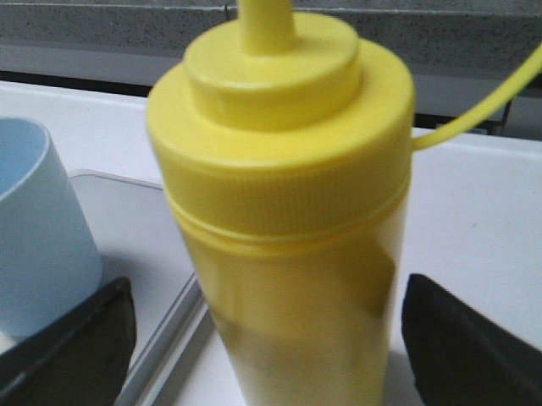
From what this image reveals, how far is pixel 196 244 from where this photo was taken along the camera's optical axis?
9.7 cm

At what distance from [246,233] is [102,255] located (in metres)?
0.177

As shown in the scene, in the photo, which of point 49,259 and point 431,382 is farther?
point 49,259

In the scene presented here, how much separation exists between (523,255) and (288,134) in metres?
0.227

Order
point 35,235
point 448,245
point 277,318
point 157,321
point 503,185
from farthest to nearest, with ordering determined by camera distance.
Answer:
point 503,185 > point 448,245 > point 157,321 > point 35,235 > point 277,318

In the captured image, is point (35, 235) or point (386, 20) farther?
point (386, 20)

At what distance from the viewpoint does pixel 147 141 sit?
0.388 meters

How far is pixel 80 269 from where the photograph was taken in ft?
0.632

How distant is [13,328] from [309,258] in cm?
17.0

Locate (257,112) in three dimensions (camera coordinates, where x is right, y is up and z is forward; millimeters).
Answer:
(-2, 15, 77)

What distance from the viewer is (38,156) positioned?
19.6 cm

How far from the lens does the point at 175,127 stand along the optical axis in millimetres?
85

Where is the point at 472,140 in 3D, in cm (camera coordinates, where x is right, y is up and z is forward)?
(16.0, 4.1, 32.9)

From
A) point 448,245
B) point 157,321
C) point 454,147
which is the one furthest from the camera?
point 454,147

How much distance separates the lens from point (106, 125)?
418 mm

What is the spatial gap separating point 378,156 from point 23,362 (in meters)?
0.074

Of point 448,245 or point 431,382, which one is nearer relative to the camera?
point 431,382

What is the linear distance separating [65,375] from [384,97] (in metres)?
0.080

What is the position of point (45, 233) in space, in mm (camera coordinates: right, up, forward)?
(-88, -16, 166)

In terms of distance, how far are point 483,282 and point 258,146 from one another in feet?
0.685

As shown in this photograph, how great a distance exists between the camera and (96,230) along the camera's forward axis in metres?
0.252

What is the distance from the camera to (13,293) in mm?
170

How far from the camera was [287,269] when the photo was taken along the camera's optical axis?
0.090 meters
